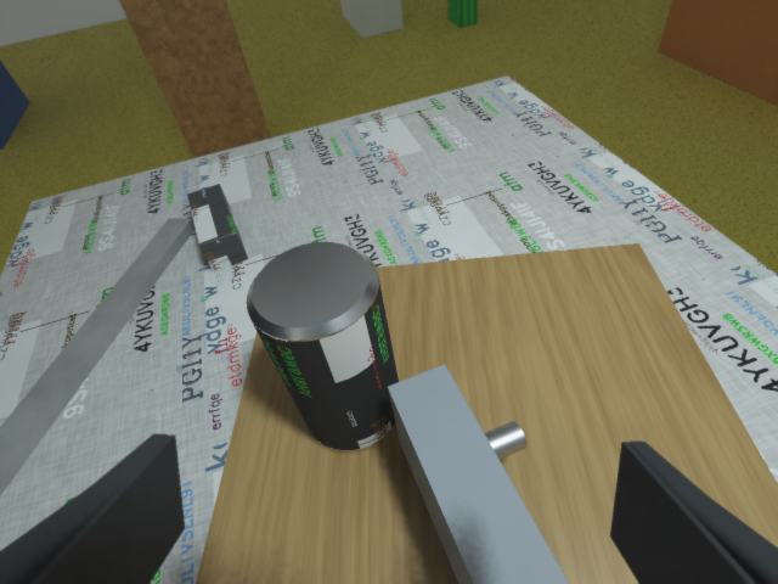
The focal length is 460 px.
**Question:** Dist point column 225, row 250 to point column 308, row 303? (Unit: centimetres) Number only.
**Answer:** 23.4

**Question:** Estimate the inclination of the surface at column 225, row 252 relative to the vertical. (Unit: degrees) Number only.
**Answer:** 0

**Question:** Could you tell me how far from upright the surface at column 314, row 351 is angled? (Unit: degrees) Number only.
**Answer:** 0

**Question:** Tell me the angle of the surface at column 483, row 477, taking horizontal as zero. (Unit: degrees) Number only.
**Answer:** 0

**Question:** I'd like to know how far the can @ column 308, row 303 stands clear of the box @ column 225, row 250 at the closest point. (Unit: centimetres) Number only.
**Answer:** 16.1

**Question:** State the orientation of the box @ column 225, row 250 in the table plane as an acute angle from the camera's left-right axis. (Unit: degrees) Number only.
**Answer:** 66

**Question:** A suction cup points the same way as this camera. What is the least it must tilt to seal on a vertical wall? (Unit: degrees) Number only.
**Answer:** 46

